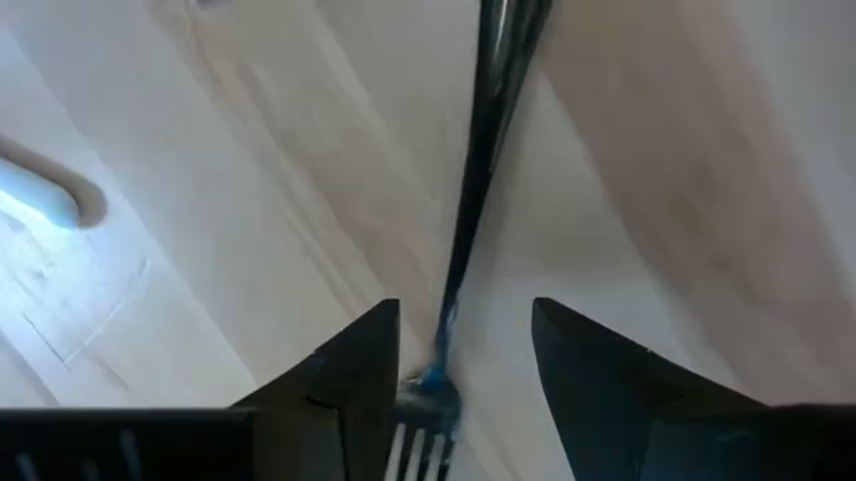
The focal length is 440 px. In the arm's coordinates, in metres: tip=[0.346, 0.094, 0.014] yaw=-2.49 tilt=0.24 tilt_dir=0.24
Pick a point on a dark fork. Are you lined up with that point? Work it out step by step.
Dark fork: pixel (467, 201)
Spot straight below the gripper: (482, 284)
Error right in the image ≈ -0.005 m
Error up in the image ≈ 0.026 m
Image right, in the arm's axes = (cos(yaw), sin(yaw)) = (cos(-2.49), sin(-2.49)) = (-0.795, -0.606)
Image up, in the arm's axes = (-sin(yaw), cos(yaw)) = (0.606, -0.795)
Move = error right × image right + error up × image up = -0.005 × (-0.795, -0.606) + 0.026 × (0.606, -0.795) = (0.020, -0.018) m
New position = tip + move = (0.346, 0.094) + (0.020, -0.018) = (0.366, 0.076) m
Length of the move = √(0.020² + (-0.018)²) = 0.027 m
Lined up (within 0.02 m)? 0.027 ≥ 0.02, so no
